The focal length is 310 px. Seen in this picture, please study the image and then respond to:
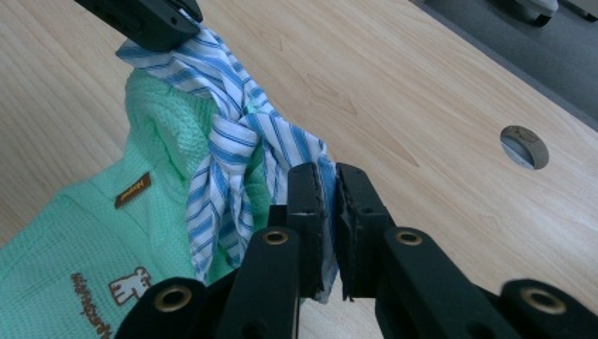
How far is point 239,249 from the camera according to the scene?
0.13m

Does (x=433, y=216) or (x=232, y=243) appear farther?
(x=433, y=216)

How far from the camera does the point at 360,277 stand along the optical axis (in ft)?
0.25

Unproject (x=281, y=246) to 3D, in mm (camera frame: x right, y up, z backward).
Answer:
(-4, -16, -65)

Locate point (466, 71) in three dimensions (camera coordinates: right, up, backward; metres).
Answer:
(0.182, 0.106, -0.331)

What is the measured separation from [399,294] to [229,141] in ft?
0.22

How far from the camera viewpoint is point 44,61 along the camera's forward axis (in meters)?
0.26

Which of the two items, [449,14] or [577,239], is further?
[449,14]

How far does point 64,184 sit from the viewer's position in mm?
214

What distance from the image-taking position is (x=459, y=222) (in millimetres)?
247

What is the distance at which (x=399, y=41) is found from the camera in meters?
0.34

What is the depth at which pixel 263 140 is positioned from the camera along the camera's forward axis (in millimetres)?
102

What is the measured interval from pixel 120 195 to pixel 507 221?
30.2cm

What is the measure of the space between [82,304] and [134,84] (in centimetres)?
13.6

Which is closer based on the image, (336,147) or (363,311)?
(363,311)

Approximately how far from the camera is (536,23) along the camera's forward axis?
1345 mm

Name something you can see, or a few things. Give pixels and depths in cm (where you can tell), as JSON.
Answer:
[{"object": "green garment", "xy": [64, 239], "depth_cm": 19.8}, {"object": "striped tie", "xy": [226, 133]}]

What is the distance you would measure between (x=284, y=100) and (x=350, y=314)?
0.18 metres
